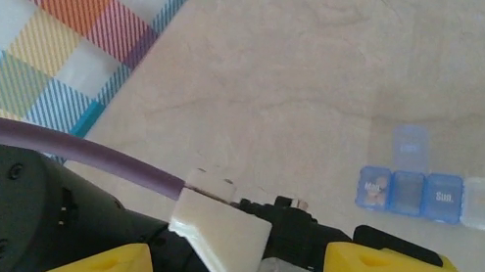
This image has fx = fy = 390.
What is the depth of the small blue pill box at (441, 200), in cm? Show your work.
Physical span ≈ 3.9 cm
Opposite edges: (439, 221), (445, 174)
Span in the image = √((445 − 439)² + (221 − 174)²) = 47 px
Distance = focal length × physical span ÷ span in the image = 390 × 3.9 ÷ 47 = 32.4 cm
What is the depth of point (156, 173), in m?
0.119
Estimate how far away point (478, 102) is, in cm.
35.4
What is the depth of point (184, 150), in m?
0.528
